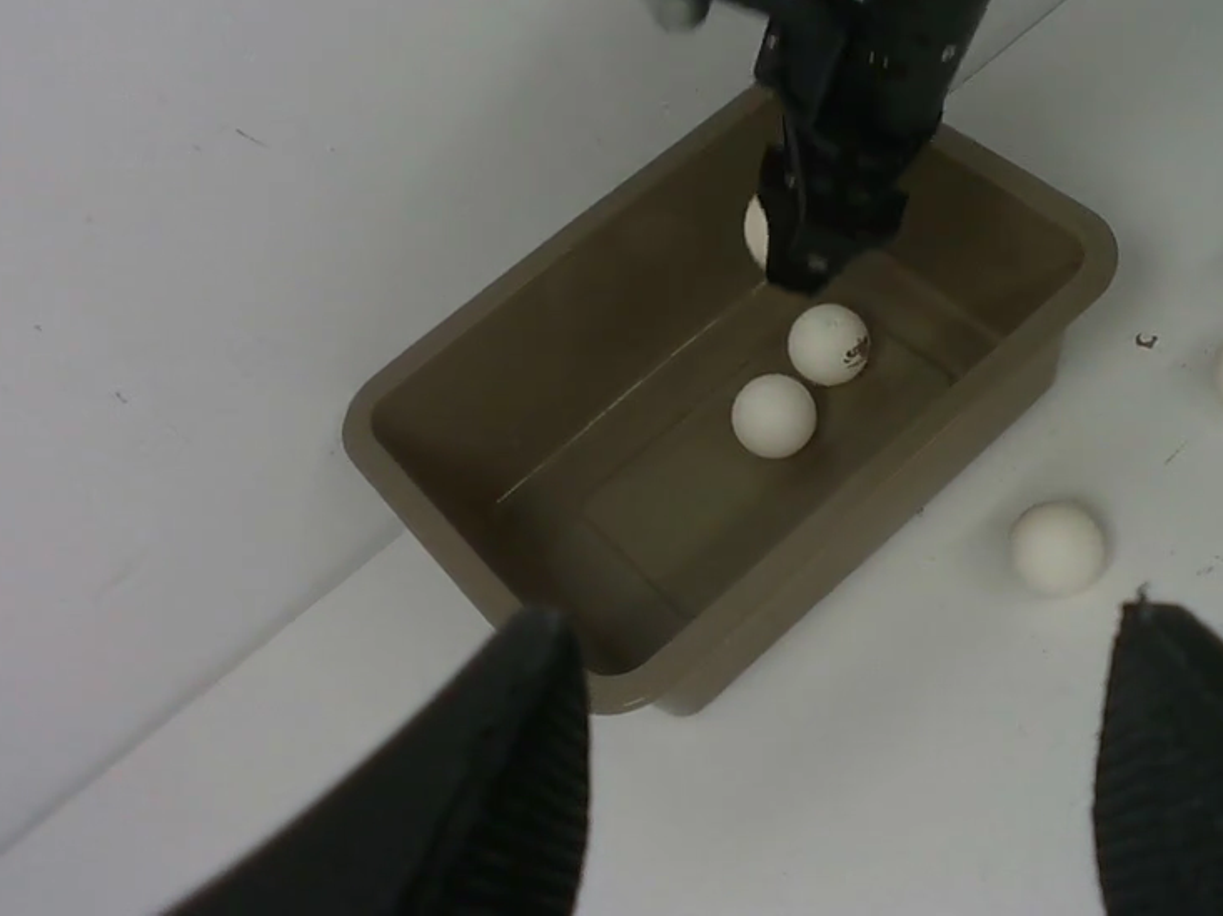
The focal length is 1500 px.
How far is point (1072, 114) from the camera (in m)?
0.825
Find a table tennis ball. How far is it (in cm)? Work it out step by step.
Position in the image: (776, 409)
Endpoints: (744, 386), (803, 445)
Size in pixels = sqrt((803 - 744)^2 + (445 - 386)^2) = 83 px
Actual size ≈ 3.9 cm
Distance = focal length * actual size / size in pixels = 1500 * 3.9 / 83 = 70.5 cm
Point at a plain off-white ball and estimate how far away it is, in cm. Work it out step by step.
Position in the image: (1058, 543)
Endpoints: (1011, 549), (1107, 549)
Size in pixels = 1107 - 1011 = 96 px
Actual size ≈ 3.9 cm
Distance = focal length * actual size / size in pixels = 1500 * 3.9 / 96 = 60.9 cm
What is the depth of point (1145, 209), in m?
0.769
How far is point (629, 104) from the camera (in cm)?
71.4
